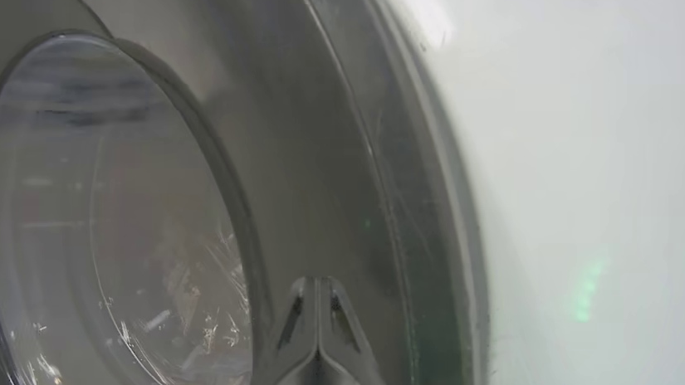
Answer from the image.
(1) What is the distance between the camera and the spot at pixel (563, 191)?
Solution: approximately 11.5 cm
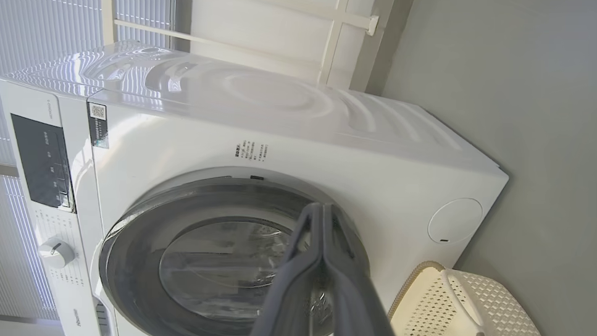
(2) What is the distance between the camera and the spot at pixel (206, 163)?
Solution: approximately 45.4 cm
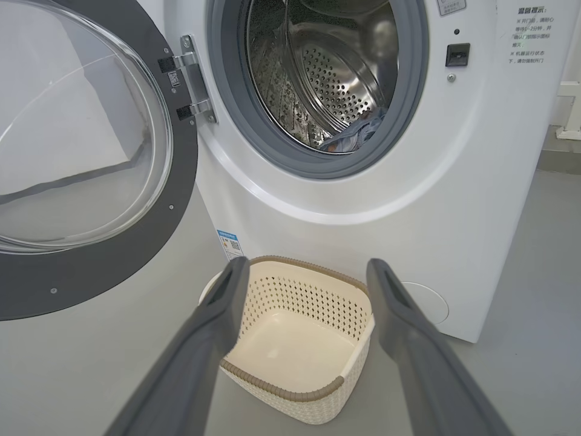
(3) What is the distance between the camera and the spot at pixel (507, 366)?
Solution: approximately 45.3 cm
